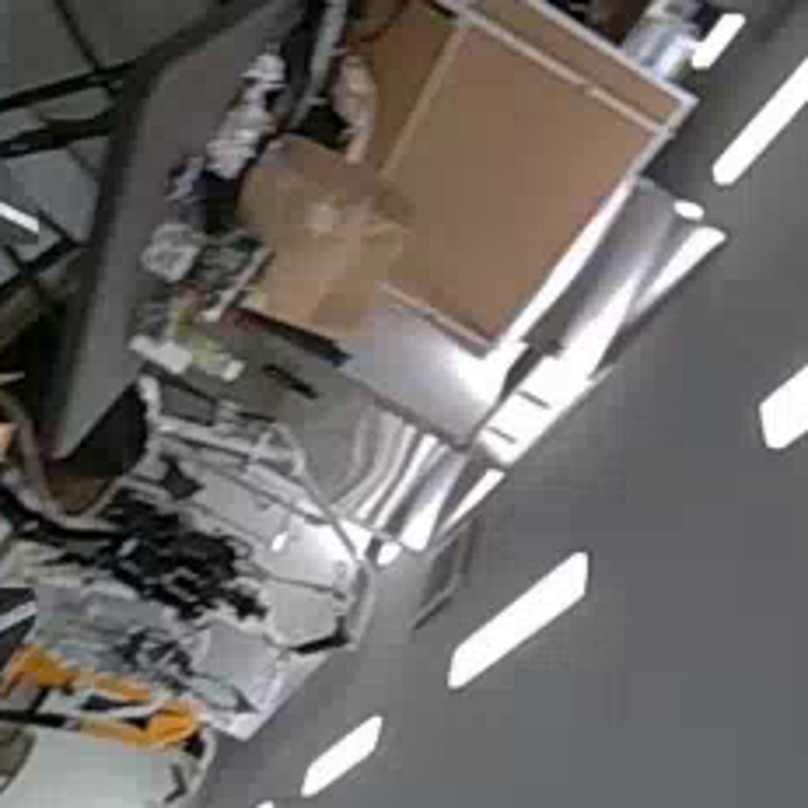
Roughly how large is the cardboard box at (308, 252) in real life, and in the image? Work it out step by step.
True size ≈ 36.3 cm
Edge pixels: (277, 320), (349, 165)
Size in pixels = √((349 - 277)² + (320 - 165)²) = 171 px
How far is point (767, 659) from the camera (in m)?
2.382
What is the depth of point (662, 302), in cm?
466.3
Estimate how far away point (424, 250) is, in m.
3.964
